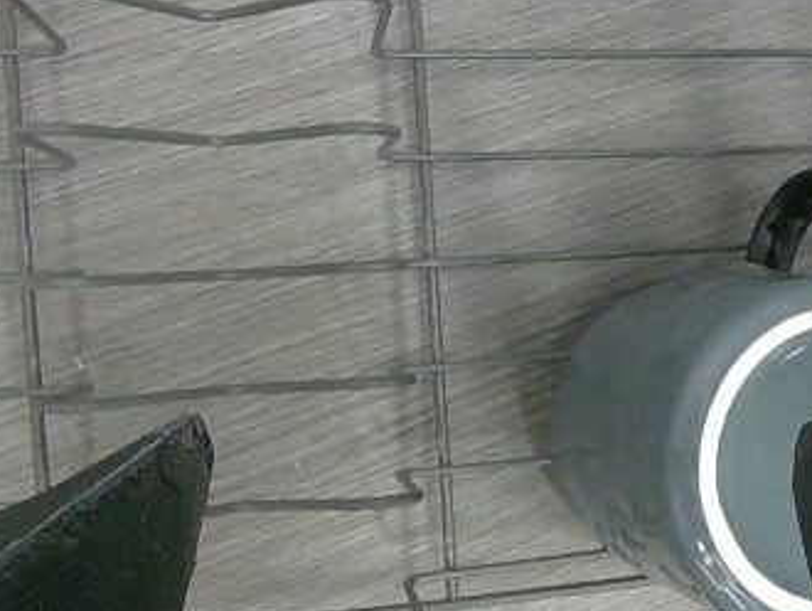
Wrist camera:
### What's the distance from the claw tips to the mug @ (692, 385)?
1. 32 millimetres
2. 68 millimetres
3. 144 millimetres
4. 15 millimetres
2

